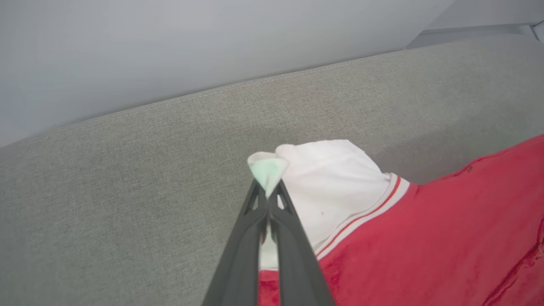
the point at (196, 123) depth (from camera) - 9 inches
distance the point at (79, 163) to the point at (88, 292) - 5 inches
distance the point at (230, 136) to the point at (283, 91) - 4 inches
the point at (230, 136) distance from lens - 9 inches
nearest pick (the point at (398, 110), the point at (92, 179)) - The point at (92, 179)
sensor-to-point at (283, 91) distance - 10 inches
